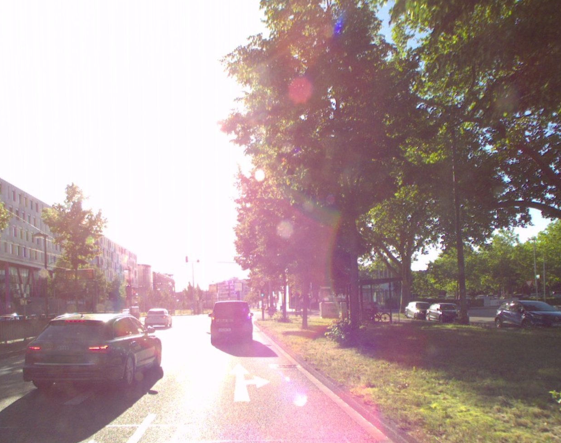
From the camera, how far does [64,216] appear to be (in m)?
22.5

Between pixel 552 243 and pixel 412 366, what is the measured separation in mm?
81624

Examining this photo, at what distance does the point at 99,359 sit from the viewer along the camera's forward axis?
266 inches

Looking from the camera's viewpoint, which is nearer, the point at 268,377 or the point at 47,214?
the point at 268,377

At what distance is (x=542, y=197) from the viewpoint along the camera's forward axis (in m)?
23.5

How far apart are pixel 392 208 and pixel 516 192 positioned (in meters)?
5.32

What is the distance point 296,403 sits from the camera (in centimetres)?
690

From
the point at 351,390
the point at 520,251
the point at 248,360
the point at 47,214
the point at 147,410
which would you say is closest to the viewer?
the point at 147,410

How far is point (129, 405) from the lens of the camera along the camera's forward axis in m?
6.59

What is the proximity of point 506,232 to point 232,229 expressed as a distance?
21.0 m

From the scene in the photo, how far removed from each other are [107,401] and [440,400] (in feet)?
17.4

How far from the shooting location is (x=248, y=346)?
17.4 meters

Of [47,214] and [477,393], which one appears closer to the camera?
[477,393]

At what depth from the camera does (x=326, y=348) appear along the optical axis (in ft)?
44.9

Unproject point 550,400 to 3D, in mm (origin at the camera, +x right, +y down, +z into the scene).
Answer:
(3263, 2172, 5435)

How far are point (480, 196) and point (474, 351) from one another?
13.1 m

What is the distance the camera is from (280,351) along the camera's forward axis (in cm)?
1529

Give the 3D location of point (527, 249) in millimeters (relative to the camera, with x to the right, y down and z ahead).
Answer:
(41091, 5156, 79151)

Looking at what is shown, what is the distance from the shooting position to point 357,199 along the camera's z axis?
14.1 metres

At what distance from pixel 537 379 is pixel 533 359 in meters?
2.46

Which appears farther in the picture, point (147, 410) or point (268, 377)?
point (268, 377)

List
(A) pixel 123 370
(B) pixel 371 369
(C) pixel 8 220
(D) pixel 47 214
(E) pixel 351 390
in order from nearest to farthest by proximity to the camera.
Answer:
(E) pixel 351 390 → (A) pixel 123 370 → (B) pixel 371 369 → (C) pixel 8 220 → (D) pixel 47 214

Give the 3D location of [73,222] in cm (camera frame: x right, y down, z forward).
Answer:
(-1072, 5, 2217)
